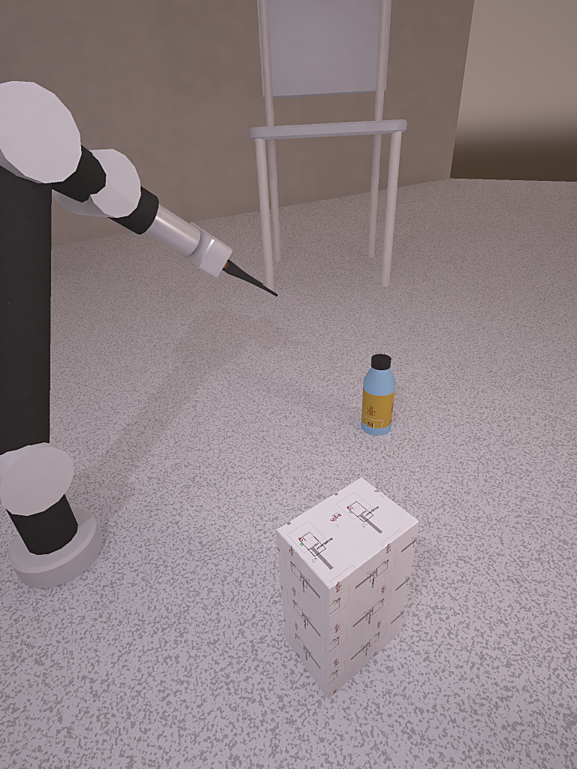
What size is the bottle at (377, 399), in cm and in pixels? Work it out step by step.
Real span ≈ 13.6 cm
Opposite edges: (374, 435), (382, 353)
Span in pixels = √((382 - 374)² + (435 - 353)²) = 82 px
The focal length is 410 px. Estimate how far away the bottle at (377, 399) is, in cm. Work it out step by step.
Distance from the camera = focal length × real span / span in pixels = 410 × 13.6 / 82 = 68.0 cm
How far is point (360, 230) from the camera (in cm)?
217.1
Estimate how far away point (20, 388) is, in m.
0.390
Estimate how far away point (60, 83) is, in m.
1.971
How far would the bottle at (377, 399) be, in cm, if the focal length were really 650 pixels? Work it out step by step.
Distance from the camera = focal length × real span / span in pixels = 650 × 13.6 / 82 = 107.8 cm
